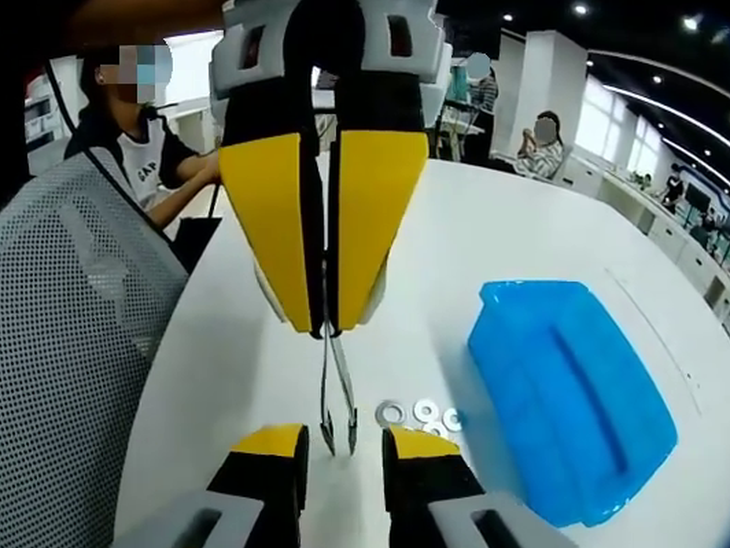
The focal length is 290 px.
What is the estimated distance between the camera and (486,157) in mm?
2107

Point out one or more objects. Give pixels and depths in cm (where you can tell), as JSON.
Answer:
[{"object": "table", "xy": [222, 400], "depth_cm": 15.0}, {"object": "container", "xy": [566, 389], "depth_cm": 17.5}, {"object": "washers", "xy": [421, 412], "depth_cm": 16.0}, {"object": "tweezers", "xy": [327, 389]}]

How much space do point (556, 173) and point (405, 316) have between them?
7.160ft

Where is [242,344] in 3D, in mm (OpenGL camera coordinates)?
(-87, -49, -188)

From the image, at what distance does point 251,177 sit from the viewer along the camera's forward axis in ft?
0.198

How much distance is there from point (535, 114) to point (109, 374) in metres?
4.475

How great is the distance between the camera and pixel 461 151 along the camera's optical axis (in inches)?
84.47

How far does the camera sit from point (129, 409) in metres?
0.145

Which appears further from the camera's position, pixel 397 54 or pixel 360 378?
pixel 360 378

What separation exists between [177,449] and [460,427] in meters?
0.170

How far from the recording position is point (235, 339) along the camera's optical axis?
0.190 m

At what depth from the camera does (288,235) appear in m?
0.061

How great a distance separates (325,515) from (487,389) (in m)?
0.132

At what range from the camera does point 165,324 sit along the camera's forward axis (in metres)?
0.210

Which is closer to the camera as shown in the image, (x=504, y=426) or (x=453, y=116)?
(x=504, y=426)

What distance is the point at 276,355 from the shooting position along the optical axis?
185mm

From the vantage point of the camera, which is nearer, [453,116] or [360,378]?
[360,378]

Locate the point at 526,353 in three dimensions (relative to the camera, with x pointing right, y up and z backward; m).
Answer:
(0.091, -0.042, -0.140)
